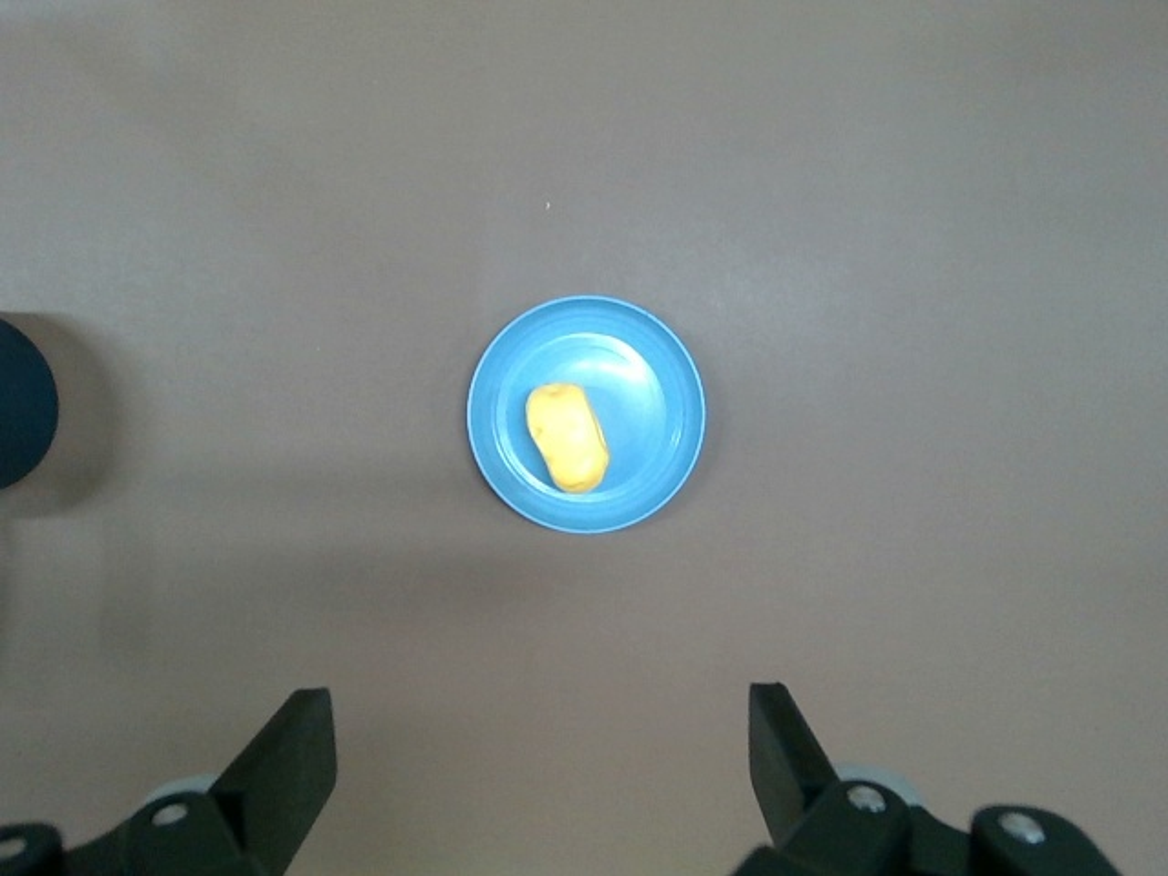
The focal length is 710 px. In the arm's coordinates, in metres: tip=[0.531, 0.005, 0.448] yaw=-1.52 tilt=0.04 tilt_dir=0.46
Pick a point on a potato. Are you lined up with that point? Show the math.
Potato: at (564, 433)
Spot straight below the gripper: (578, 476)
Gap right in the image ≈ -0.010 m
Gap up in the image ≈ 0.034 m
Image right, in the arm's axes = (cos(yaw), sin(yaw)) = (cos(-1.52), sin(-1.52)) = (0.051, -0.999)
Image up, in the arm's axes = (-sin(yaw), cos(yaw)) = (0.999, 0.051)
Move = gap right × image right + gap up × image up = -0.010 × (0.051, -0.999) + 0.034 × (0.999, 0.051) = (0.033, 0.012) m
Goal = tip + move = (0.531, 0.005) + (0.033, 0.012) = (0.564, 0.017) m
Length of the move = √(0.033² + 0.012²) = 0.035 m
Lined up (within 0.02 m)? 0.035 ≥ 0.02, so no
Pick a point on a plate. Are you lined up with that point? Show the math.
Plate: at (650, 393)
Spot straight below the gripper: (578, 476)
Gap right in the image ≈ 0.060 m
Gap up in the image ≈ 0.064 m
Image right, in the arm's axes = (cos(yaw), sin(yaw)) = (cos(-1.52), sin(-1.52)) = (0.051, -0.999)
Image up, in the arm's axes = (-sin(yaw), cos(yaw)) = (0.999, 0.051)
Move = gap right × image right + gap up × image up = 0.060 × (0.051, -0.999) + 0.064 × (0.999, 0.051) = (0.067, -0.057) m
Goal = tip + move = (0.531, 0.005) + (0.067, -0.057) = (0.598, -0.052) m
Length of the move = √(0.067² + (-0.057)²) = 0.088 m
Lined up (within 0.02 m)? 0.088 ≥ 0.02, so no
